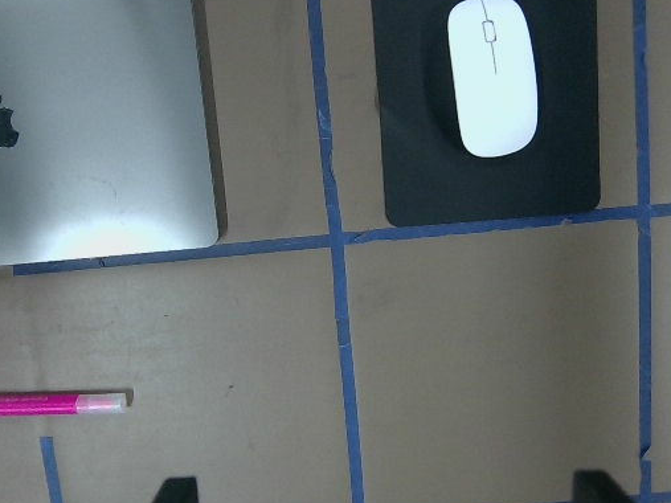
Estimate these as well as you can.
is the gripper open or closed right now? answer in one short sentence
the gripper is open.
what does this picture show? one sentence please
a tabletop marked into sections with blue tape, holding a silver laptop-like slab, a white mouse on a black pad and a pink pen-like stick, with dark gripper tips at the bottom edge.
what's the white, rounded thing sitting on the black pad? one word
mouse
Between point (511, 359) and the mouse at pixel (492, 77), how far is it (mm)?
218
